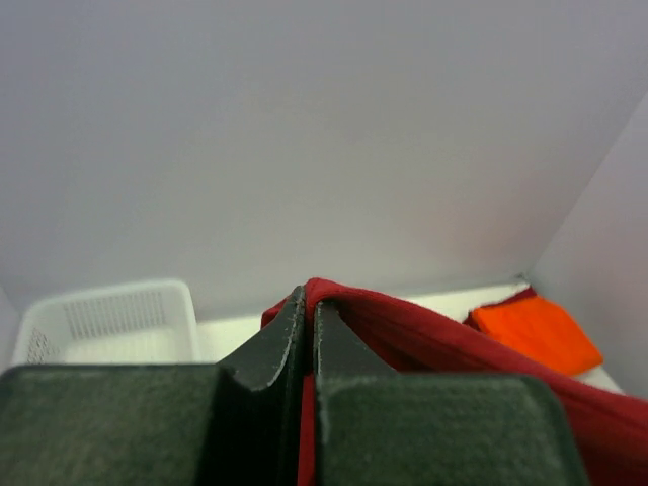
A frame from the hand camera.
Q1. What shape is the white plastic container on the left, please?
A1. Roughly rectangular with rounded corners

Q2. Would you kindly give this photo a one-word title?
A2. Laundry

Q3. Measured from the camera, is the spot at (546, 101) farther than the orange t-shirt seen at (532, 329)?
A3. No

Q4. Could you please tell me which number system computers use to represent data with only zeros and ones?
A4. The binary system

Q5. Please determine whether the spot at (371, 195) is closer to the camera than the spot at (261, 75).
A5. No

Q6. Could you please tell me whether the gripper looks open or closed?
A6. Closed, or very nearly

